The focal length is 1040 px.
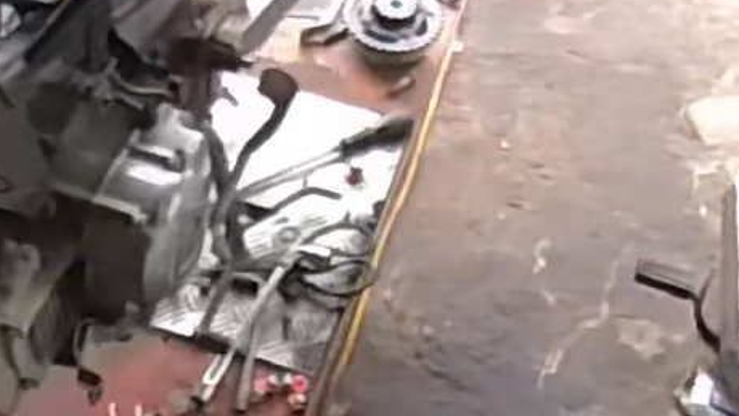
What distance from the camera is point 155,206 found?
0.856 meters

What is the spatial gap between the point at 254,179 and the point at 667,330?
798mm

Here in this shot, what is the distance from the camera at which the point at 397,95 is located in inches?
56.55

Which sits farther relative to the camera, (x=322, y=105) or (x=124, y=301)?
(x=322, y=105)

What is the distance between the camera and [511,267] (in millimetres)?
1788

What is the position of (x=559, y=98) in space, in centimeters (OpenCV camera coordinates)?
(36.8, -21.0, 202.2)

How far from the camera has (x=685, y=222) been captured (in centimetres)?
185.8

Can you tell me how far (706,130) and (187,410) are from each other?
1.280m

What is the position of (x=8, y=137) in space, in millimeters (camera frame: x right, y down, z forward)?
(-273, -53, 795)

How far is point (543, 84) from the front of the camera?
2.036m

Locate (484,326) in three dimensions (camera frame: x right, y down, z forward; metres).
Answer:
(0.191, 0.197, 1.712)

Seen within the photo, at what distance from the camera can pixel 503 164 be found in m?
1.918

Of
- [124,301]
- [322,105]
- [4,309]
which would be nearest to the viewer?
[4,309]

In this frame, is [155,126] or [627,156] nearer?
[155,126]

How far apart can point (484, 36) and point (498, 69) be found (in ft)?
0.312

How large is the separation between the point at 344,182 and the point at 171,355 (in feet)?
1.076

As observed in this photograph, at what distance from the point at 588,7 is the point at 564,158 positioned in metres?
0.429

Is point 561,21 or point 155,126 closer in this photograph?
point 155,126

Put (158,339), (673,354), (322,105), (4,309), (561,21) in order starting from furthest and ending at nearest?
(561,21), (673,354), (322,105), (158,339), (4,309)

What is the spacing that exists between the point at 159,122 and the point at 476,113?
114.4 centimetres

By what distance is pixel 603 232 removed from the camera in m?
1.856

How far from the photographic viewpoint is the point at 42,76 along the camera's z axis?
817mm

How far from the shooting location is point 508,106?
199.0 centimetres
